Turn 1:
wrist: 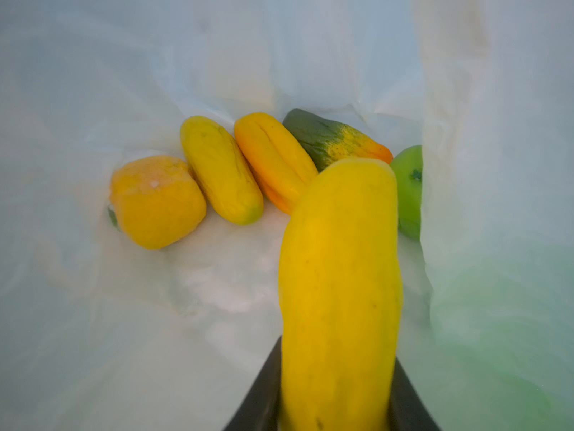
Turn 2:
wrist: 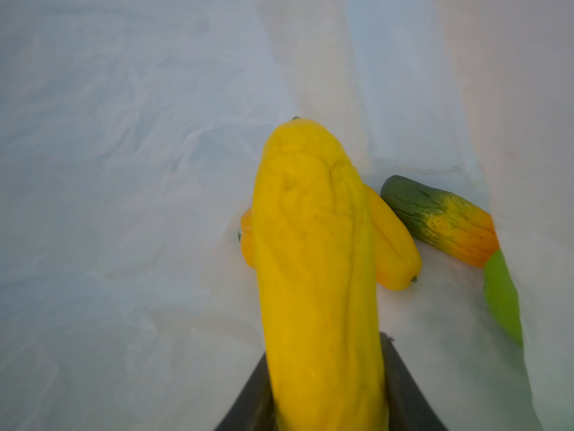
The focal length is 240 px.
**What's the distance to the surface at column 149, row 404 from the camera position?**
25.1 centimeters

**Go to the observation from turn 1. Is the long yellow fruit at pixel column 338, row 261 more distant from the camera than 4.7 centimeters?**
Yes

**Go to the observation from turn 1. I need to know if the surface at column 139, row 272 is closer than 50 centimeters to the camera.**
Yes

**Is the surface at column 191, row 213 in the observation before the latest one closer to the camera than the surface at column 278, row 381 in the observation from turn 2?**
No

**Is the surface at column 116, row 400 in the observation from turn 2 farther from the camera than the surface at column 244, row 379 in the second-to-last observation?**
Yes

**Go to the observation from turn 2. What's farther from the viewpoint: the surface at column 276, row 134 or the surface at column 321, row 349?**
The surface at column 276, row 134

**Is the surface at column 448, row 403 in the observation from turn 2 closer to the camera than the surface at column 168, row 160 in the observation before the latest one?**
Yes

